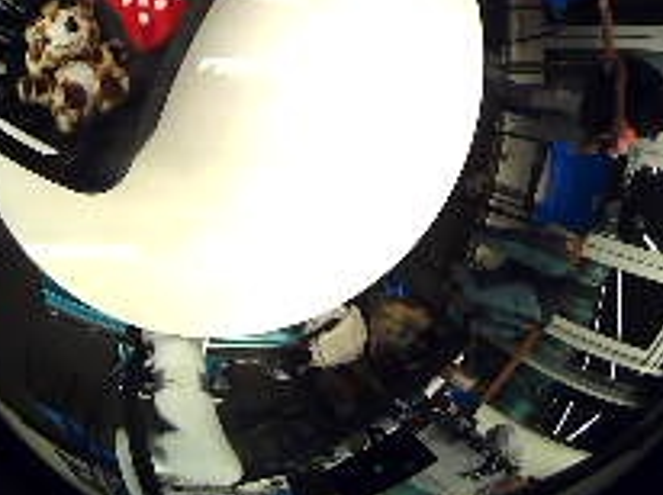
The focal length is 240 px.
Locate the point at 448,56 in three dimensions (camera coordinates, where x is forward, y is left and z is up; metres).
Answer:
(0.365, -0.262, 0.380)

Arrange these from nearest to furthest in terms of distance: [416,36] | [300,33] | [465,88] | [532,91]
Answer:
[300,33] → [416,36] → [465,88] → [532,91]

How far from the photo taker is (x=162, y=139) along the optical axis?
9.77 inches

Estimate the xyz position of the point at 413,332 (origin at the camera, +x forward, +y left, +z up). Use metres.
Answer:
(1.384, -0.439, -0.503)

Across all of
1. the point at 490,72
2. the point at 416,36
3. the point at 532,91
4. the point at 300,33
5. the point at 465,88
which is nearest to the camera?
the point at 300,33

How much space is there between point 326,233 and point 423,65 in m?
0.373

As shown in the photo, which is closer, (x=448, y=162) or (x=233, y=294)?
(x=233, y=294)

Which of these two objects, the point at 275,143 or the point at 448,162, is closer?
the point at 275,143

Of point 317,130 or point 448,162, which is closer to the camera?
point 317,130

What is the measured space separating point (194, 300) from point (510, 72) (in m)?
2.711

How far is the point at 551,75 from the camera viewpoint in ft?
4.415

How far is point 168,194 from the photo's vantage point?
29.0cm

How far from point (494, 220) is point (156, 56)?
2.766 meters

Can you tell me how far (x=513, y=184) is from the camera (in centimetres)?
210.3

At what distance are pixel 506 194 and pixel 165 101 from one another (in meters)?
2.522

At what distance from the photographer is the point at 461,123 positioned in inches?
18.84

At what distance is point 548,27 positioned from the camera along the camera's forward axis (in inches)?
43.01

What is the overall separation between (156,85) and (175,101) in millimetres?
142

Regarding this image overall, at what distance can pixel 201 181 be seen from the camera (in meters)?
0.300

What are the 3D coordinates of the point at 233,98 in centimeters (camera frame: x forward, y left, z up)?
(25.7, 13.3, 18.1)

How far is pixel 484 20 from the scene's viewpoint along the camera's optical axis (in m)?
1.168

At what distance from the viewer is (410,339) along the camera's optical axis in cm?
158.6

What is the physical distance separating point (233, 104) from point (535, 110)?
1.699 meters
